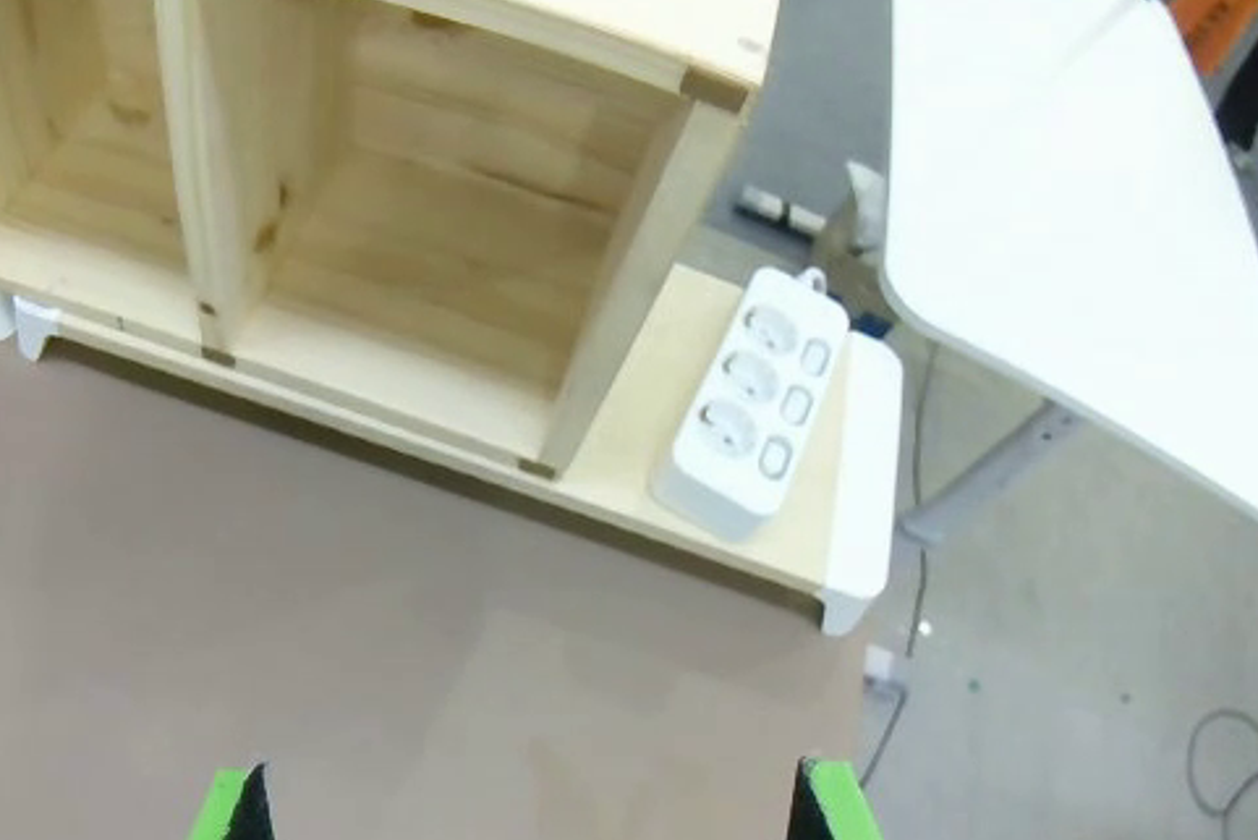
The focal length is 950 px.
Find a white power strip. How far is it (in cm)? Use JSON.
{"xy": [725, 477], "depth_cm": 50.1}
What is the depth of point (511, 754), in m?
0.513
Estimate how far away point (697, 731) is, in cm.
53.8
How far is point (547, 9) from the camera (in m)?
0.265
